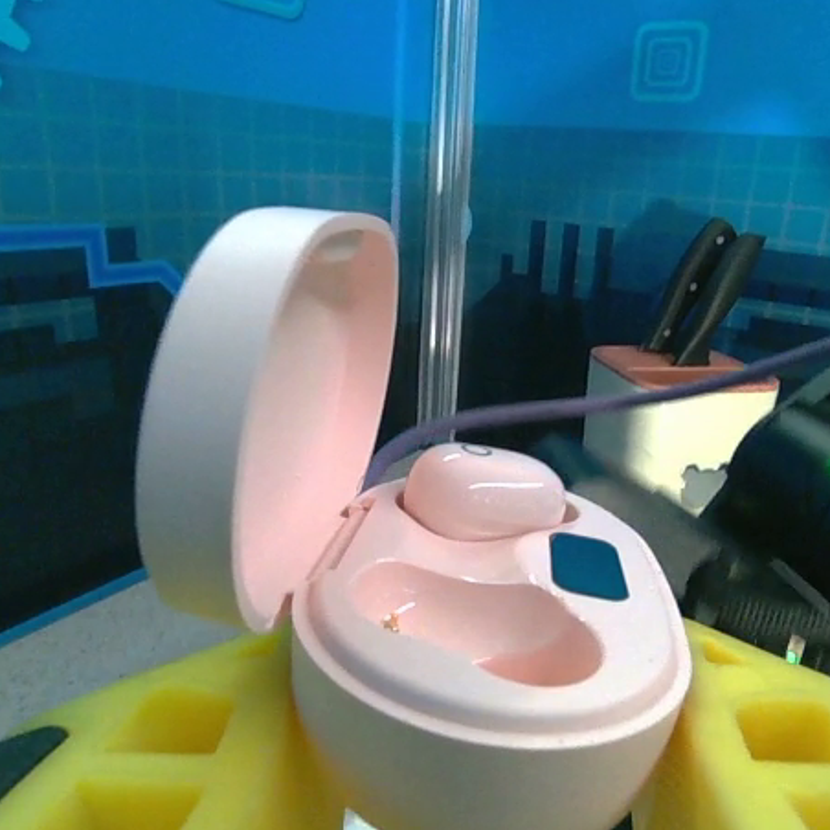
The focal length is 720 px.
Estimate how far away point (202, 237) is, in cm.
63.6
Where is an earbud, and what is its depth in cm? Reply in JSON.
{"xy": [472, 493], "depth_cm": 8.3}
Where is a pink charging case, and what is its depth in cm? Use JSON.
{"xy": [482, 698], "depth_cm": 5.4}
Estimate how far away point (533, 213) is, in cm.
85.0
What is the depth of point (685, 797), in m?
0.059
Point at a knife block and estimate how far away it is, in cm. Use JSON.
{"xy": [676, 445], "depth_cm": 56.4}
